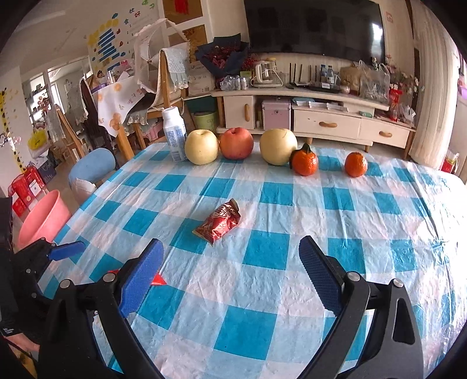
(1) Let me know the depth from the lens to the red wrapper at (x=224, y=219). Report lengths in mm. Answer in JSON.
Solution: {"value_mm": 242}
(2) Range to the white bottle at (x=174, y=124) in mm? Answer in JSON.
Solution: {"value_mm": 372}
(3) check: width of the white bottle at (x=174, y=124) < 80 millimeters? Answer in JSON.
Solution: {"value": true}
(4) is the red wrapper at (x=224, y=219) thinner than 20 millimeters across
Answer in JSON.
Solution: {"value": false}
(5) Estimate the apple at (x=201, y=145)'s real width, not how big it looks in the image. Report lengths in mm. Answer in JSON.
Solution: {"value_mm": 75}
